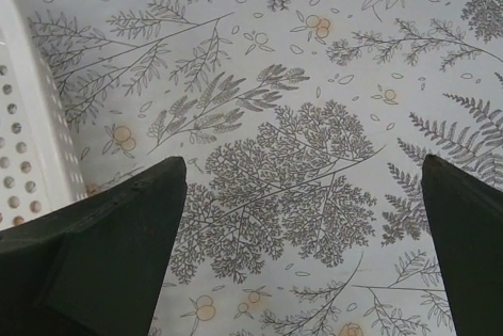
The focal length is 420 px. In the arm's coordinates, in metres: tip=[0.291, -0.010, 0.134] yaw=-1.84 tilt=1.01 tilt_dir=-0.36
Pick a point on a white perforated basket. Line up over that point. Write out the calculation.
White perforated basket: pixel (23, 175)
Where the gripper would land: (280, 167)
Gap right in the picture ≈ -0.151 m
Gap up in the picture ≈ -0.005 m
Picture right, in the arm's axes = (cos(yaw), sin(yaw)) = (cos(-1.84), sin(-1.84)) = (-0.266, -0.964)
Picture up, in the arm's axes = (-sin(yaw), cos(yaw)) = (0.964, -0.266)
Move = gap right * picture right + gap up * picture up = -0.151 * (-0.266, -0.964) + (-0.005) * (0.964, -0.266) = (0.035, 0.147) m
Goal = tip + move = (0.291, -0.010) + (0.035, 0.147) = (0.326, 0.137) m
Length of the move = sqrt(0.035^2 + 0.147^2) = 0.151 m
Lined up before the move (within 0.02 m)? 0.151 >= 0.02, so no
